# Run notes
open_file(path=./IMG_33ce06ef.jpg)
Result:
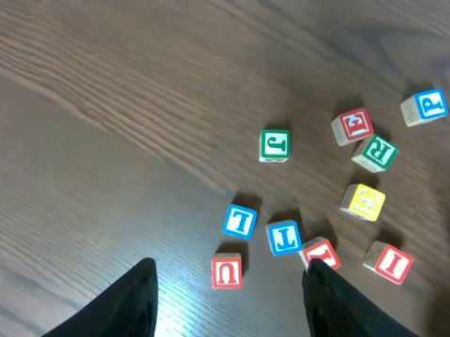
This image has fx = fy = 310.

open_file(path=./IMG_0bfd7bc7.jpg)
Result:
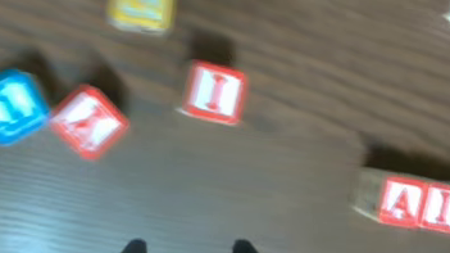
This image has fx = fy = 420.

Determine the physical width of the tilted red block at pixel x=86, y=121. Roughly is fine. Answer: 0.04 metres.
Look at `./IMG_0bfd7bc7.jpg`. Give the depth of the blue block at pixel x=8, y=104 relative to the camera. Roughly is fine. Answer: 0.22 metres.
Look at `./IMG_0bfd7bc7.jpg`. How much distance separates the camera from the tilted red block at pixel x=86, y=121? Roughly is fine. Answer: 0.23 metres.
